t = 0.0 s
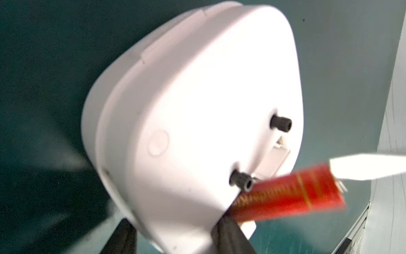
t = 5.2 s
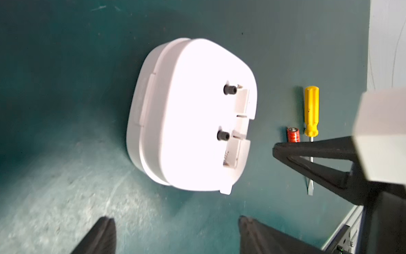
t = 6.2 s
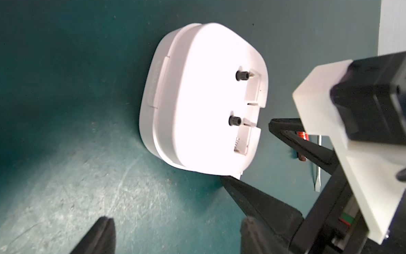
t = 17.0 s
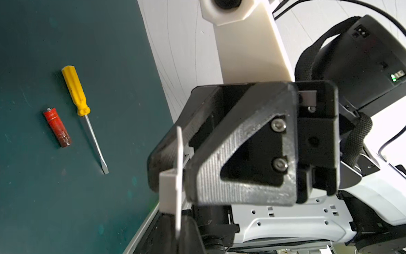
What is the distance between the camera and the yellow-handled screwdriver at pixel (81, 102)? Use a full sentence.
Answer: In camera coordinates, the yellow-handled screwdriver at pixel (81, 102) has a depth of 30.3 centimetres.
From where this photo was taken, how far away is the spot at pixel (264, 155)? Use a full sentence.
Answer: The camera depth at the spot at pixel (264, 155) is 13.7 centimetres.
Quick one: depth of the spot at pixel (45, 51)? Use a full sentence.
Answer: The camera sees the spot at pixel (45, 51) at a depth of 27.1 centimetres.
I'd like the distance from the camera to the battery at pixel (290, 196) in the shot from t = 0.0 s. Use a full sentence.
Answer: The camera sees the battery at pixel (290, 196) in the shot from t = 0.0 s at a depth of 9.6 centimetres.
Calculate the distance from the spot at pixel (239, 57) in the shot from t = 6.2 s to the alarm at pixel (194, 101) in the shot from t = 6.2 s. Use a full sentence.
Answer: The direct distance between the spot at pixel (239, 57) in the shot from t = 6.2 s and the alarm at pixel (194, 101) in the shot from t = 6.2 s works out to 4.8 centimetres.
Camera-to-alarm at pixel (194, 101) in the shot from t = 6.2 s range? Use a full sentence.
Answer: The z-distance from the camera to the alarm at pixel (194, 101) in the shot from t = 6.2 s is 13.0 centimetres.
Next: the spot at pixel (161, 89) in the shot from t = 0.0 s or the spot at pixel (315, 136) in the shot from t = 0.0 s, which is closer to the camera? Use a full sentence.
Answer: Between the spot at pixel (161, 89) in the shot from t = 0.0 s and the spot at pixel (315, 136) in the shot from t = 0.0 s, the lens is nearest to the spot at pixel (161, 89) in the shot from t = 0.0 s.
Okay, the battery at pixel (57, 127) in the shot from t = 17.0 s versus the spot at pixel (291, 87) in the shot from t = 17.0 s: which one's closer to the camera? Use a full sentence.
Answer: In the comparison between the battery at pixel (57, 127) in the shot from t = 17.0 s and the spot at pixel (291, 87) in the shot from t = 17.0 s, the closer to the camera is the spot at pixel (291, 87) in the shot from t = 17.0 s.
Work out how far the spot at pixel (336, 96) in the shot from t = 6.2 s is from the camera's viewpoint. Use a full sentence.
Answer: The spot at pixel (336, 96) in the shot from t = 6.2 s lies at roughly 12.6 centimetres from the camera.
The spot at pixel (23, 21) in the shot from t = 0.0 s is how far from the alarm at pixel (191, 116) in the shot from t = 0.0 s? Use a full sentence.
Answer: As the crow flies, the alarm at pixel (191, 116) in the shot from t = 0.0 s to the spot at pixel (23, 21) in the shot from t = 0.0 s is 5.7 centimetres.
